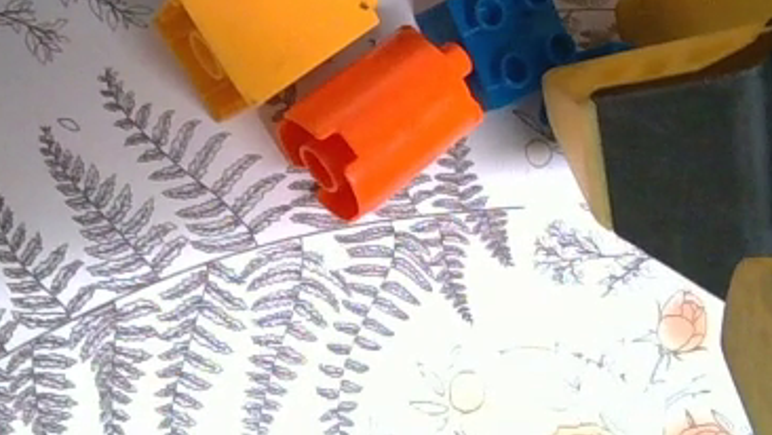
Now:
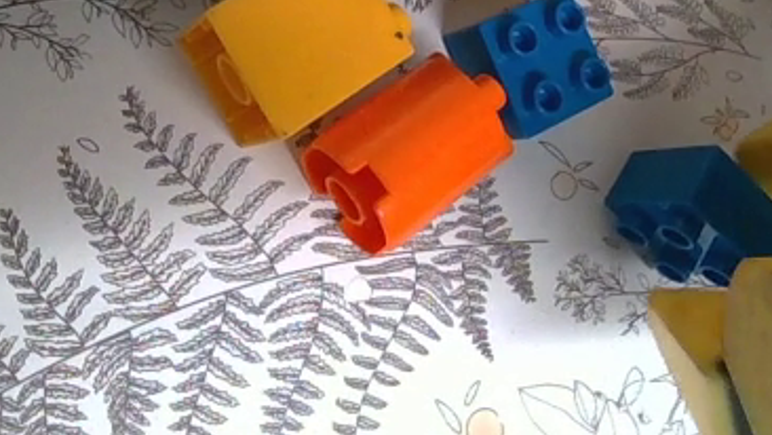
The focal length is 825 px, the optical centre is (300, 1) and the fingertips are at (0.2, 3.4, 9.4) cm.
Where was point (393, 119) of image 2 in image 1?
[363, 89]
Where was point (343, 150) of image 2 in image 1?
[314, 120]
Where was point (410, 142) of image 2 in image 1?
[380, 111]
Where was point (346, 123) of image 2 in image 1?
[319, 95]
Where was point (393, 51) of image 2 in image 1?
[358, 22]
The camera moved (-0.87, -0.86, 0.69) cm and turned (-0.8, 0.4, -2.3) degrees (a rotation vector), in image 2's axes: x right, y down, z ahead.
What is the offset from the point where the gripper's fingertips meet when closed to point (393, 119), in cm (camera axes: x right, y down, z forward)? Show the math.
Match in image 1: (363, 89)
Lens distortion: small
With the camera's turn undone = (363, 89) rotated by (0.8, -0.4, 2.3) degrees = (354, 80)
Parallax in x = 354 − 393 = -39 px
Pixels from centre = 354 − 300 = 54 px
Depth = (focal length × move right − pixels from centre × move ahead) / parallax = (825 × (-0.87) − 54 × 0.69) / (-39) = (-717.75 − 37.26) / (-39) = -755.01 / (-39) = 19.4 cm
Right of the camera = (x − centre x) × depth / focal length = (393 − 300) × 19.4 / 825 = 2.2 cm
Down from the camera = (y − centre y) × depth / focal length = (119 − 1) × 19.4 / 825 = 2.8 cm
From the fingertips = (right, down, depth) − fingertips = (2.2, 2.8, 19.4) − (0.2, 3.4, 9.4) = (2.0, -0.6, 10.0) cm
If I closed now, would that point be between the fingertips? no
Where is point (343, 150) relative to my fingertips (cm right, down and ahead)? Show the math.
Match in image 1: (314, 120)
Lens distortion: small
With the camera's turn undone = (314, 120) rotated by (0.8, -0.4, 2.3) degrees = (304, 109)
Parallax in y = 109 − 150 = -41 px
Pixels from centre = 109 − 1 = 108 px
Depth = (focal length × move down − pixels from centre × move ahead) / parallax = (825 × (-0.86) − 108 × 0.69) / (-41) = (-709.5 − 74.52) / (-41) = -784.02 / (-41) = 19.1 cm
Right of the camera = (x − centre x) × depth / focal length = (343 − 300) × 19.1 / 825 = 1.0 cm
Down from the camera = (y − centre y) × depth / focal length = (150 − 1) × 19.1 / 825 = 3.4 cm
From the fingertips = (right, down, depth) − fingertips = (1.0, 3.4, 19.1) − (0.2, 3.4, 9.4) = (0.8, 0.0, 9.7) cm
If I closed now, would that point be between the fingertips? no
